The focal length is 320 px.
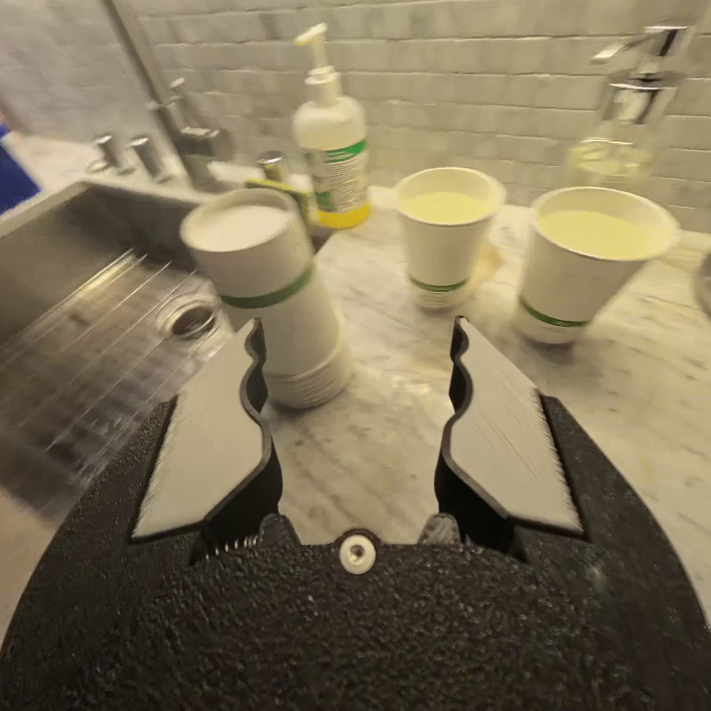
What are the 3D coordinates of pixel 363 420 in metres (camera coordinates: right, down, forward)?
(0.007, 0.055, 0.273)

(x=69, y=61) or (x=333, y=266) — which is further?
(x=69, y=61)

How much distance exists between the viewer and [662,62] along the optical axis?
23.5 cm

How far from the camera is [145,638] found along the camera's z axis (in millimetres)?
44

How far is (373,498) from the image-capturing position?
23.7 cm

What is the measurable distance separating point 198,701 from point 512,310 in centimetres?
34.6

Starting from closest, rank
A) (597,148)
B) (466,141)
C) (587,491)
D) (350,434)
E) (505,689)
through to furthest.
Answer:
1. (505,689)
2. (587,491)
3. (350,434)
4. (597,148)
5. (466,141)

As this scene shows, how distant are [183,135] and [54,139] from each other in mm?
576

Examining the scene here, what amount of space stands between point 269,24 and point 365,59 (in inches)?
5.21

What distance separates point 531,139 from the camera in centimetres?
35.9

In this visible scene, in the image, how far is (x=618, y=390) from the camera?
0.263m

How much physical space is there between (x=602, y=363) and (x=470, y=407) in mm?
269

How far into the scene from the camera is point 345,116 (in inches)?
13.29

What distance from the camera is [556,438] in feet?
0.251

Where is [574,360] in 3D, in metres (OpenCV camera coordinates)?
(0.197, 0.004, 0.283)

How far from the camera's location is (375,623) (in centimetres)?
4.5

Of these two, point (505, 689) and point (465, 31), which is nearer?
point (505, 689)

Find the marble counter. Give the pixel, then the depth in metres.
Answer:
(392, 422), 0.269 metres
